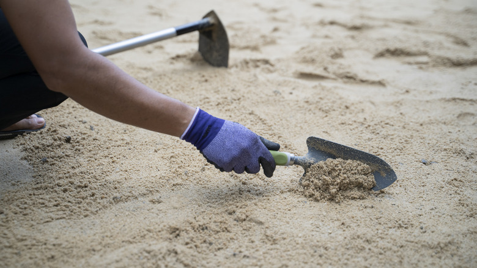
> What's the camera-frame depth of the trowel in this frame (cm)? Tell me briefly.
The depth is 76.2cm.
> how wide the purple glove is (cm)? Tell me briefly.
About 8.2cm, judging by the image.
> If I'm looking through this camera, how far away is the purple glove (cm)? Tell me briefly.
69.2cm or so.
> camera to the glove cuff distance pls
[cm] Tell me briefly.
About 68.4cm.
